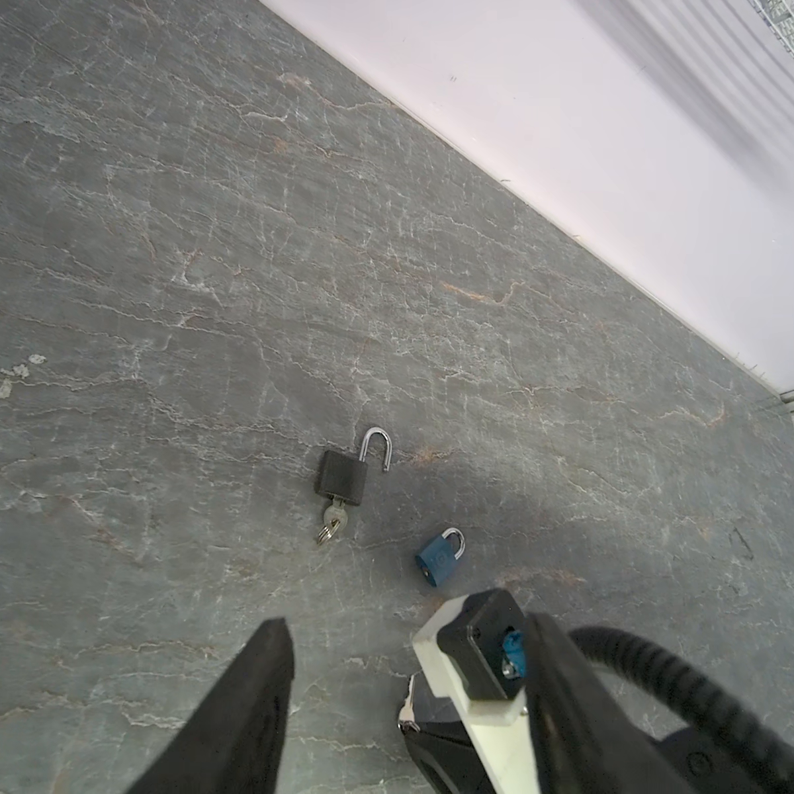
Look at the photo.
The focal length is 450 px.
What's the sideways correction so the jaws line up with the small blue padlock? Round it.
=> 3 cm right.
